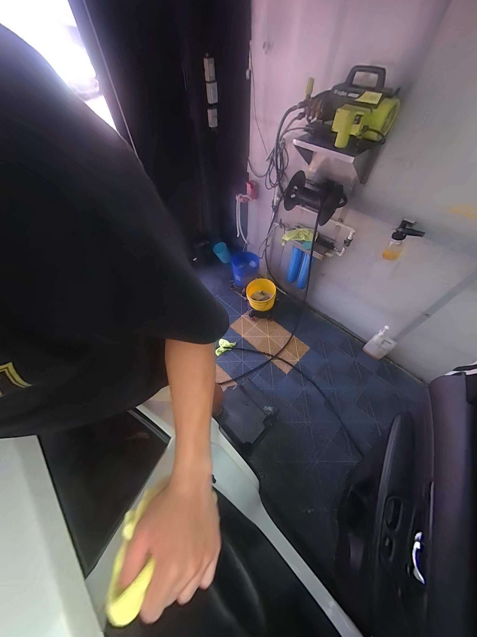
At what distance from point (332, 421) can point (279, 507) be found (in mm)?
752

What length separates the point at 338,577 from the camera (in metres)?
1.050

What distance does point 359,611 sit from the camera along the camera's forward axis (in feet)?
2.962

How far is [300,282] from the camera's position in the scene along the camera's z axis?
2.243 meters

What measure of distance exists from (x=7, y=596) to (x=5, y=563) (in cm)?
3.9

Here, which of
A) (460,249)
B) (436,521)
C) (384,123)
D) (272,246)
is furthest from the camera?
(272,246)

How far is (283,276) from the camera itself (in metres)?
2.427

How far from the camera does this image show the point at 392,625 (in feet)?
2.111

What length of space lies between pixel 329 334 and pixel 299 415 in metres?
0.909

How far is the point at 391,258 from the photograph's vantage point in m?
1.550

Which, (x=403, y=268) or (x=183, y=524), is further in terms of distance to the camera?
(x=403, y=268)

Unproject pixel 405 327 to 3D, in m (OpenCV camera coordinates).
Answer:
(1.394, 0.076, 1.771)

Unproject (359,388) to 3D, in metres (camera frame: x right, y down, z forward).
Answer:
(1.083, 0.630, 1.904)

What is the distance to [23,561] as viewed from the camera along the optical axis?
0.317 metres

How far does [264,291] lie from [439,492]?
1.879 m

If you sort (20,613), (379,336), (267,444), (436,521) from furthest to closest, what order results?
(379,336) > (267,444) > (436,521) > (20,613)

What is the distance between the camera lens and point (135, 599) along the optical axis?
220 mm

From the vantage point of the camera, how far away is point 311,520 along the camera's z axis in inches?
52.38

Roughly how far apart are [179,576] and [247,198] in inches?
94.96

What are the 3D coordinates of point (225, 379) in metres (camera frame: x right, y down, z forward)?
(-0.121, 0.586, 2.030)

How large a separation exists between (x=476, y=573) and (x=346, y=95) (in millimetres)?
1968

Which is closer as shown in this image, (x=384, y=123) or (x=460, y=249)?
(x=384, y=123)
